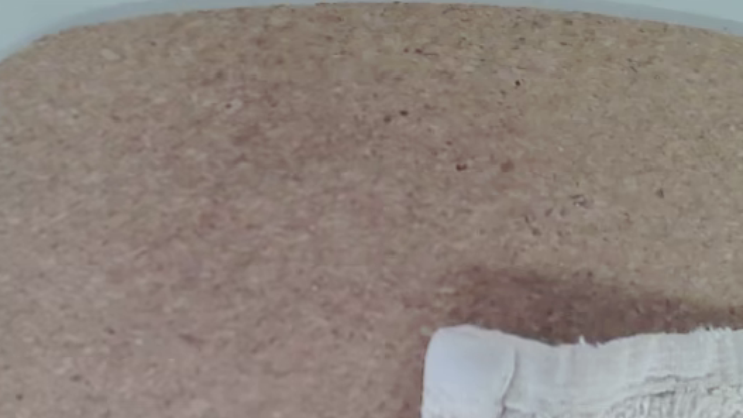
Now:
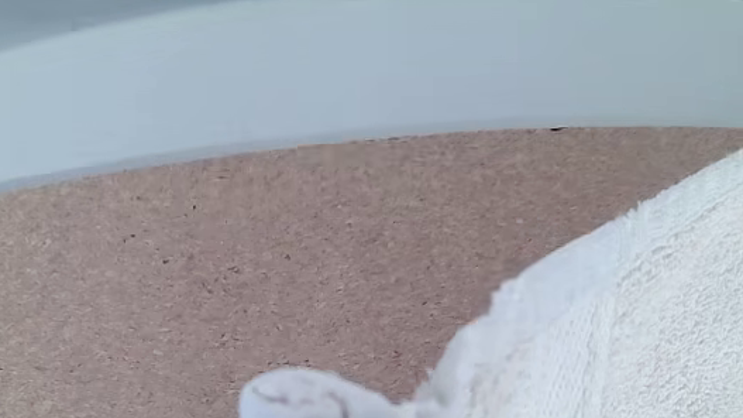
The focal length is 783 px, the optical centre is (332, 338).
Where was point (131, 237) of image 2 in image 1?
[402, 114]
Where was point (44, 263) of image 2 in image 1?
[222, 141]
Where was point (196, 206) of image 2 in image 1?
[524, 79]
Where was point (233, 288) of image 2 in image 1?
[575, 232]
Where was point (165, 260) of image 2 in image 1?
[462, 164]
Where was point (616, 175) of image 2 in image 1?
out of view
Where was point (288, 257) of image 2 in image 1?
[664, 194]
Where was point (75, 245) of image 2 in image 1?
[289, 113]
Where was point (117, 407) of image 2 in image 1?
out of view
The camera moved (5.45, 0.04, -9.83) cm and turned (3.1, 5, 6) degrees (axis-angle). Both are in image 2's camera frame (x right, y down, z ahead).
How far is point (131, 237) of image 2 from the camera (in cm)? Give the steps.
In image 1: (402, 114)
Lens distortion: too large to triangulate
Depth ≈ 21.5 cm
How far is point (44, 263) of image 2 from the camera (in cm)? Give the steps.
In image 1: (222, 141)
Lens distortion: too large to triangulate
Depth ≈ 21.3 cm
